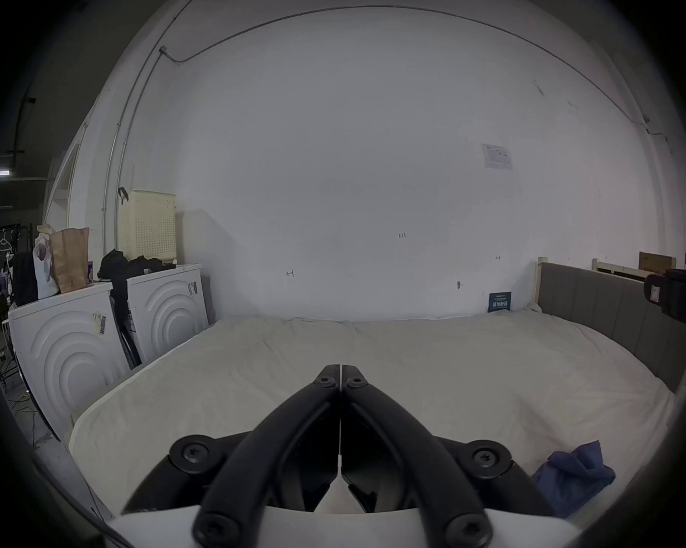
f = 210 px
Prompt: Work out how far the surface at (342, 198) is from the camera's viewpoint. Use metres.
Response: 1.118 metres

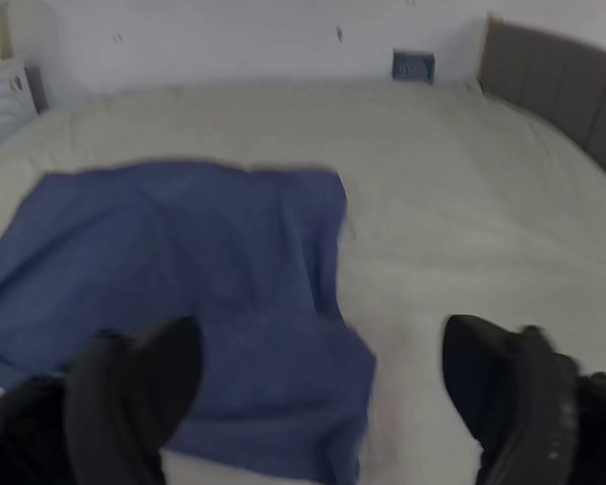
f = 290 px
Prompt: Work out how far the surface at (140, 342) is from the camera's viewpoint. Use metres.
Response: 0.077 metres

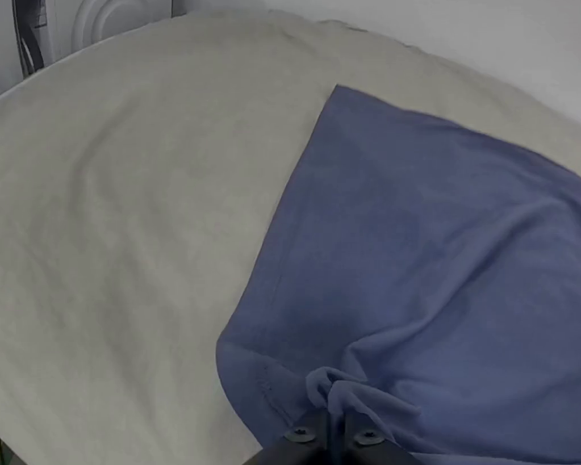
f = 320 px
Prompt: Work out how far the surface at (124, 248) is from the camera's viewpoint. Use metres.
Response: 0.218 metres

